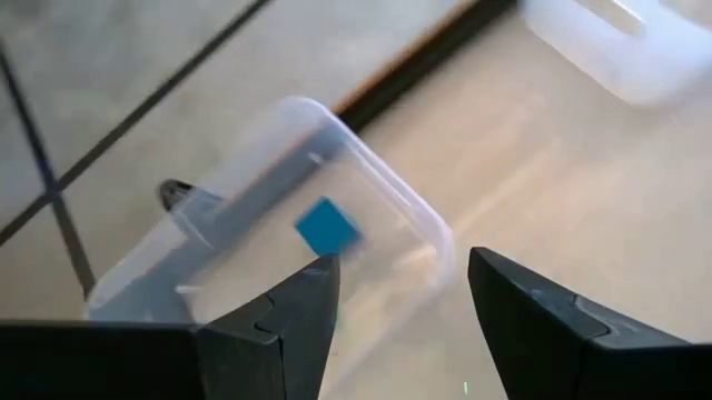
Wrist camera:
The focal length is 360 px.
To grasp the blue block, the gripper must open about 38 mm.
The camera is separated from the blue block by 244 mm.
